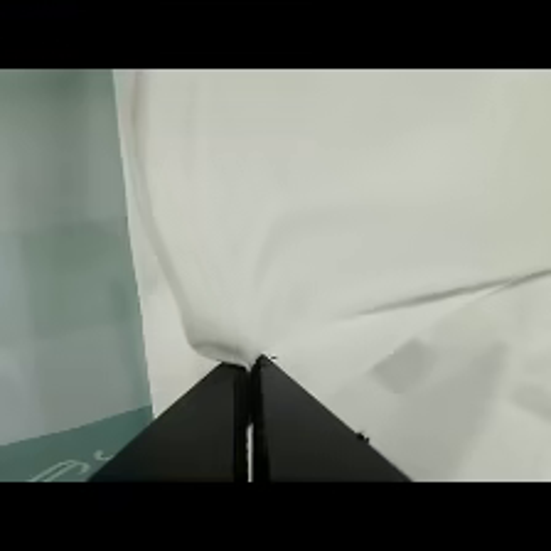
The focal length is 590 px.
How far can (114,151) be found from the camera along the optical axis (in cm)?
19.0

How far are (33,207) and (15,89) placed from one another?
36mm

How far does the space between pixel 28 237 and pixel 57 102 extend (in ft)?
0.14

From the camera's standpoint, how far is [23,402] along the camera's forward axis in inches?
8.26

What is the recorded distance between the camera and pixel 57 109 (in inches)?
7.03

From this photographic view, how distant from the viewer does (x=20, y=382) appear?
207 mm

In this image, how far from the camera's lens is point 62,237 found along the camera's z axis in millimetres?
194

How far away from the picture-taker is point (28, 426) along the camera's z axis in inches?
8.44

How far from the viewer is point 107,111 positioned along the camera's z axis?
0.18 metres

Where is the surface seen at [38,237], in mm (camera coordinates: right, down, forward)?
(-70, -15, 191)

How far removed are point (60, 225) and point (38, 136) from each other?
1.13 inches

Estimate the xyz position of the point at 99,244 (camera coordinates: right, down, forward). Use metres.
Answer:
(-0.053, -0.014, 0.200)

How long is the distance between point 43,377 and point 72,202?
0.211 ft

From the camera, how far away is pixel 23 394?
0.21 meters

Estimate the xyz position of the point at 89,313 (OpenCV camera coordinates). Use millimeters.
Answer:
(-59, 10, 208)

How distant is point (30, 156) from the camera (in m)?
0.18

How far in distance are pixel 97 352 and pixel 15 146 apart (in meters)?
0.08

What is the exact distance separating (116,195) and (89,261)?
25 millimetres
